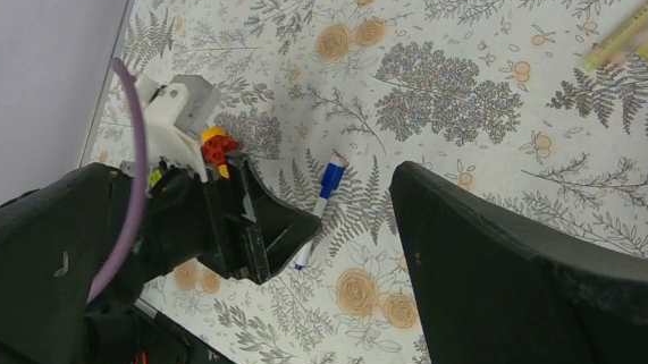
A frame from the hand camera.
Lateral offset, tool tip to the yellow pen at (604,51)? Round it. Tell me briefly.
24 centimeters right, approximately.
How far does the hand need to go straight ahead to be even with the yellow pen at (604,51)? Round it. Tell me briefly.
Approximately 17 centimeters.
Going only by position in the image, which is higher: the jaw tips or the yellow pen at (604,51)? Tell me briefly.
The yellow pen at (604,51) is higher in the image.
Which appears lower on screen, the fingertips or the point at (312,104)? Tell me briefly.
The fingertips are lower in the photo.
